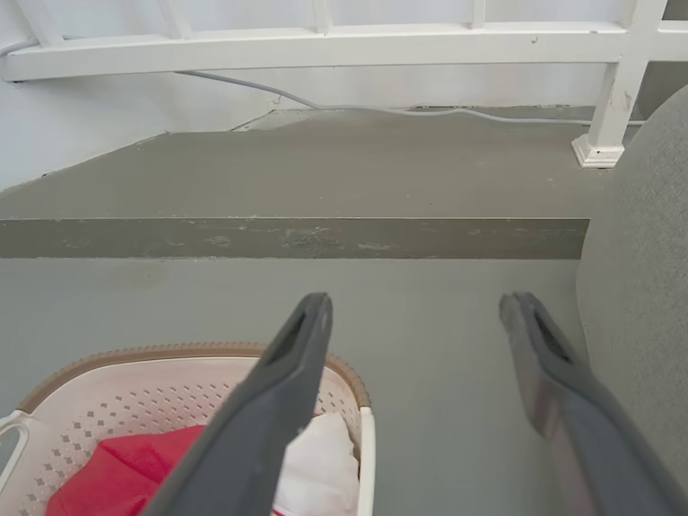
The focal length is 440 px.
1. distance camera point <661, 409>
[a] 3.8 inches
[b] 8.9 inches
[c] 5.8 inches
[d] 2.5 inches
b
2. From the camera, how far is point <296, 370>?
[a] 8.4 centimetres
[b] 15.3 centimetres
a
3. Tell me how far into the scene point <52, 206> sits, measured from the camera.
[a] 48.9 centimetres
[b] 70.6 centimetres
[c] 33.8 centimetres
b
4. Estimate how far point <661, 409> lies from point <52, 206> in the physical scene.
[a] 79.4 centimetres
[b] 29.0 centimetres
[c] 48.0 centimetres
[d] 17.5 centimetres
a
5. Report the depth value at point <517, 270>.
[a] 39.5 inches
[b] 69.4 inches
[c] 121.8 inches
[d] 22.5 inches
d
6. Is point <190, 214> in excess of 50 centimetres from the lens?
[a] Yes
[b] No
a
